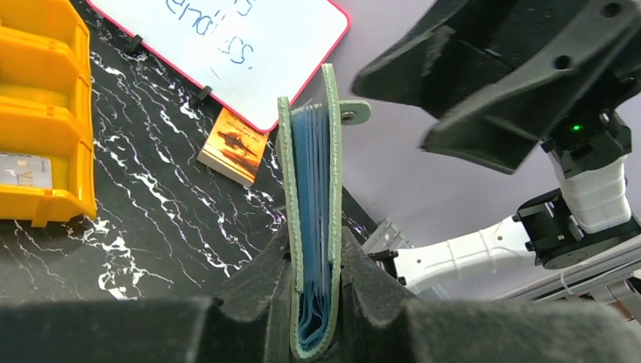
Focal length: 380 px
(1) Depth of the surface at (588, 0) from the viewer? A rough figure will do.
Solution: 20cm
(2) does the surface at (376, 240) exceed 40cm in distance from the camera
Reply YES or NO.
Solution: YES
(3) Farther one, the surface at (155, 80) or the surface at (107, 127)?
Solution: The surface at (155, 80)
